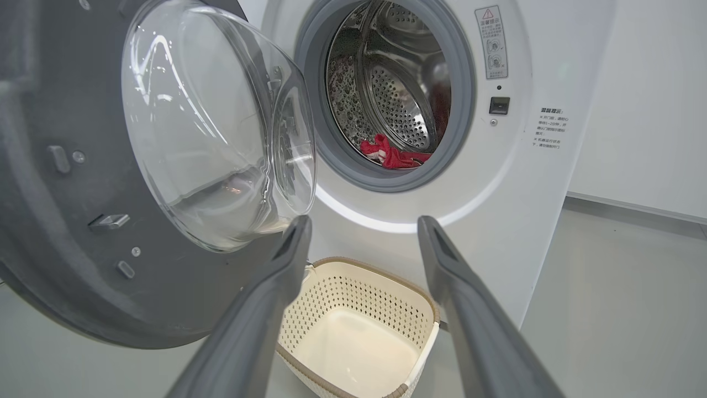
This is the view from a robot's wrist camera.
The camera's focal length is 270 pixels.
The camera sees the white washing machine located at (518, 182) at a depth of 14.1 inches.
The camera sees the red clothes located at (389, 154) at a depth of 21.8 inches.
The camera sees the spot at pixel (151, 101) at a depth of 8.0 inches.
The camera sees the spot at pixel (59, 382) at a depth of 21.8 inches.
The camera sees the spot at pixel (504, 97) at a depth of 13.2 inches.
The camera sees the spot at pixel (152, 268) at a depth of 8.3 inches.
